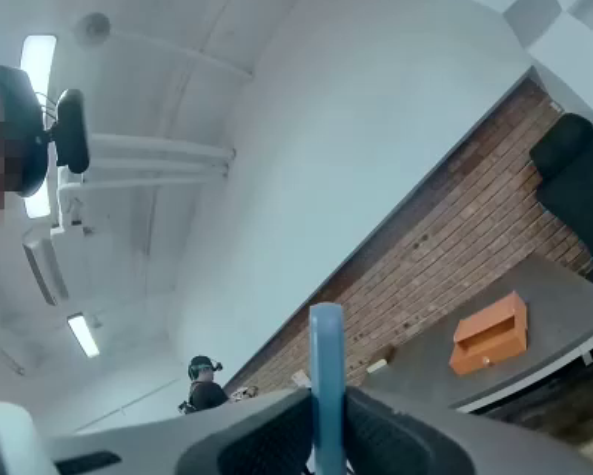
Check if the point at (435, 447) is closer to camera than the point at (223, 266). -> yes
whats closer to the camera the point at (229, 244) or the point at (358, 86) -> Should be the point at (358, 86).
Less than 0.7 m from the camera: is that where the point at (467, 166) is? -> no
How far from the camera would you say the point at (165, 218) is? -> That's 2.370 m.
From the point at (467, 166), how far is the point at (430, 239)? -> roughly 0.443 m
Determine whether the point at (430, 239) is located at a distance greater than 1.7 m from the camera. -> no
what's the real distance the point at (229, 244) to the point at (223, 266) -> They're about 0.273 m apart.
